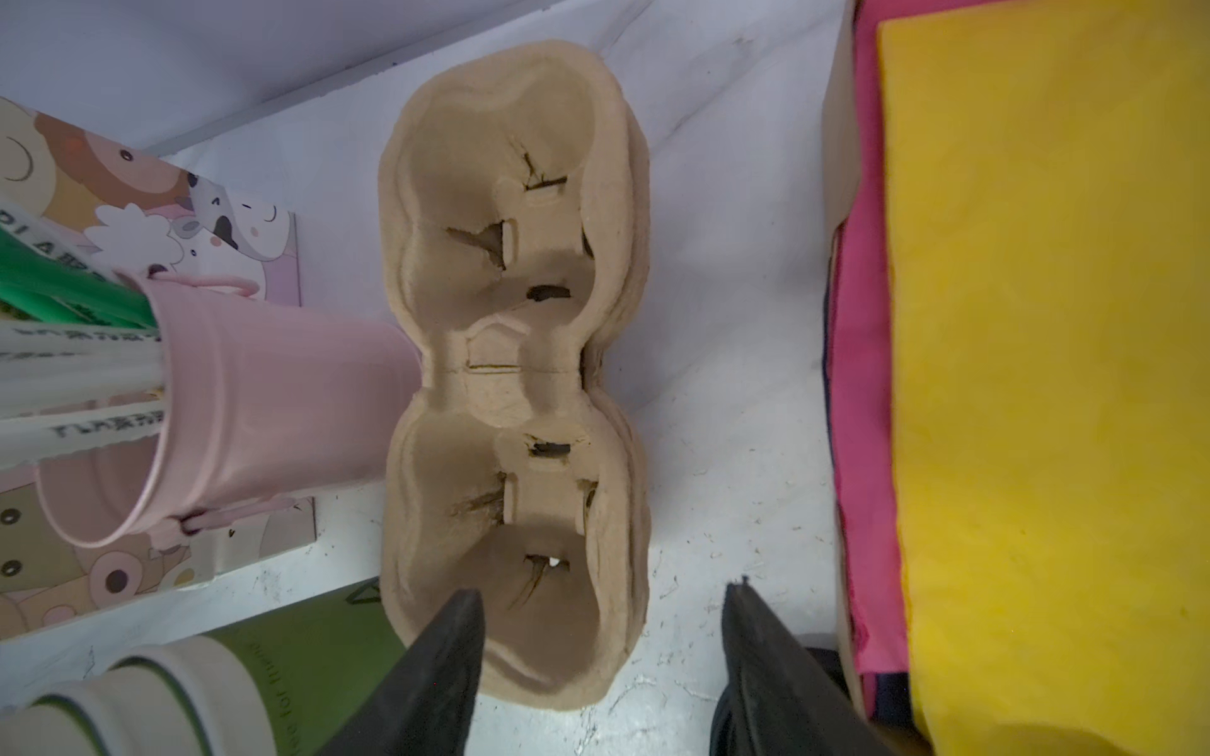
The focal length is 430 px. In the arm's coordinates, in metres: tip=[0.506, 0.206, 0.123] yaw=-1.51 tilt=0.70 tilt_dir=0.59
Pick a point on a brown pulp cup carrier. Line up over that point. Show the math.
Brown pulp cup carrier: at (517, 328)
Spot straight below the gripper: (650, 549)
Error right in the picture ≈ -0.044 m
Error up in the picture ≈ 0.070 m
Picture right, in the arm's axes = (cos(yaw), sin(yaw)) = (cos(-1.51), sin(-1.51)) = (0.061, -0.998)
Picture up, in the arm's axes = (-sin(yaw), cos(yaw)) = (0.998, 0.061)
Move = error right · picture right + error up · picture up = -0.044 · (0.061, -0.998) + 0.070 · (0.998, 0.061) = (0.067, 0.048) m
Target = tip + move = (0.506, 0.206) + (0.067, 0.048) = (0.573, 0.254) m
Length of the move = √(0.067² + 0.048²) = 0.082 m
Lined up before the move (within 0.02 m)? 0.082 ≥ 0.02, so no
